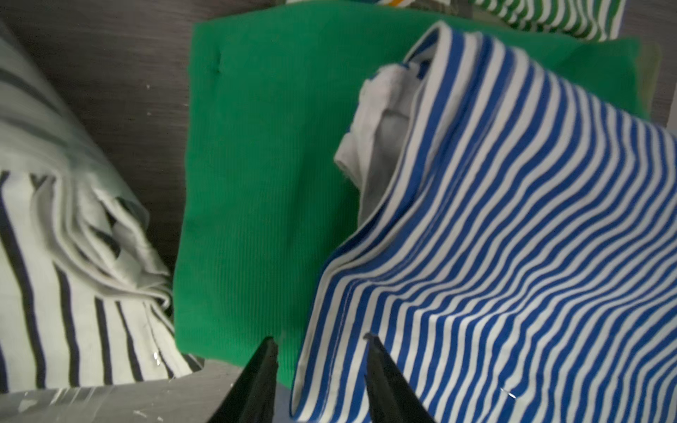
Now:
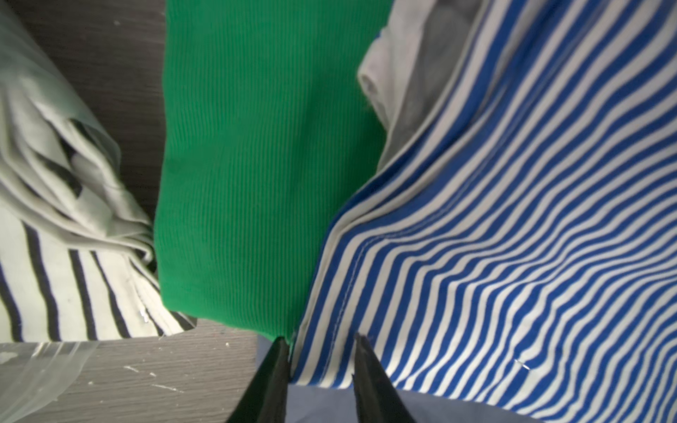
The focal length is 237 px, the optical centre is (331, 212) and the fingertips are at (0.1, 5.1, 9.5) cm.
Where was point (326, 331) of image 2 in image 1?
[324, 363]
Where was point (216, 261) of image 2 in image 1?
[225, 305]
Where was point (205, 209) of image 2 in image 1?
[216, 261]
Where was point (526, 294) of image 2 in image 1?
[501, 324]
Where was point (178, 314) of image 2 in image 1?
[189, 356]
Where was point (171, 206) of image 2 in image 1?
[189, 259]
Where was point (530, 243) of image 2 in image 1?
[490, 280]
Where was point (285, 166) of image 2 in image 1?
[283, 223]
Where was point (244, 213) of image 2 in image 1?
[249, 263]
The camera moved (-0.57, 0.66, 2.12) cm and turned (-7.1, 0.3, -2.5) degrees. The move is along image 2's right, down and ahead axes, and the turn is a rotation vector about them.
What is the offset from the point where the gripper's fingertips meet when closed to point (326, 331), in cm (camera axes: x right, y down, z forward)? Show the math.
In image 1: (324, 363)
Lens distortion: small
Corrected for the turn = (324, 363) rotated by (7.1, -0.3, 2.5) degrees = (318, 324)
Parallax in x = 318 - 326 = -8 px, too small to triangulate
Estimated depth ~ 9.4 cm
Right of the camera ~ -0.2 cm
Down from the camera ~ 4.4 cm
Offset = (right, down, depth) - fingertips = (-0.2, 4.4, 9.4) - (0.1, 5.1, 9.5) = (-0.3, -0.7, -0.1) cm
Would the fingertips close on that exact spot? yes
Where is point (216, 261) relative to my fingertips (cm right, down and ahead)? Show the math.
In image 1: (225, 305)
Lens distortion: small
Corrected for the turn = (225, 305) rotated by (7.1, -0.3, 2.5) degrees = (224, 268)
Parallax in x = 224 - 216 = 8 px, too small to triangulate
Estimated depth ~ 9.9 cm
Right of the camera = (x - centre x) * depth / focal length = (216 - 331) * 9.9 / 237 = -4.8 cm
Down from the camera = (y - centre y) * depth / focal length = (261 - 212) * 9.9 / 237 = 2.0 cm
Offset = (right, down, depth) - fingertips = (-4.8, 2.0, 9.9) - (0.1, 5.1, 9.5) = (-4.9, -3.1, 0.4) cm
Would the fingertips close on that exact spot? no
